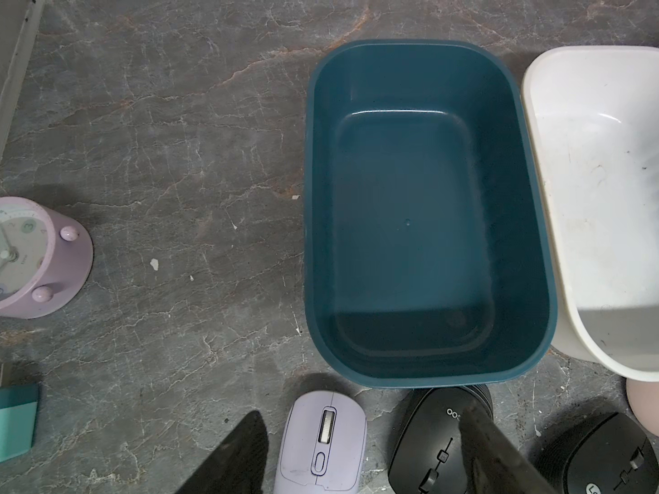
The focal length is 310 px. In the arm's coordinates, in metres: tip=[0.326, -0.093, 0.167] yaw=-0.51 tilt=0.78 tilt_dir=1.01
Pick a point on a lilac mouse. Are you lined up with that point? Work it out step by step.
Lilac mouse: pixel (319, 466)
Where the gripper would land, going straight down: (356, 390)
Error right in the image ≈ -0.025 m
Error up in the image ≈ -0.040 m
Image right, in the arm's axes = (cos(yaw), sin(yaw)) = (cos(-0.51), sin(-0.51)) = (0.873, -0.488)
Image up, in the arm's axes = (-sin(yaw), cos(yaw)) = (0.488, 0.873)
Move = error right × image right + error up × image up = -0.025 × (0.873, -0.488) + (-0.040) × (0.488, 0.873) = (-0.041, -0.023) m
New position = tip + move = (0.326, -0.093) + (-0.041, -0.023) = (0.285, -0.116) m
Length of the move = √((-0.041)² + (-0.023)²) = 0.047 m
Lined up (within 0.02 m)? 0.047 ≥ 0.02, so no
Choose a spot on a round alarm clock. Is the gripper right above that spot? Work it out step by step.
Round alarm clock: pixel (10, 255)
Where the gripper would land, going straight down: (356, 390)
Error right in the image ≈ -0.263 m
Error up in the image ≈ 0.093 m
Image right, in the arm's axes = (cos(yaw), sin(yaw)) = (cos(-0.51), sin(-0.51)) = (0.873, -0.488)
Image up, in the arm's axes = (-sin(yaw), cos(yaw)) = (0.488, 0.873)
Move = error right × image right + error up × image up = -0.263 × (0.873, -0.488) + 0.093 × (0.488, 0.873) = (-0.184, 0.210) m
New position = tip + move = (0.326, -0.093) + (-0.184, 0.210) = (0.142, 0.117) m
Length of the move = √((-0.184)² + 0.210²) = 0.279 m
Lined up (within 0.02 m)? 0.279 ≥ 0.02, so no
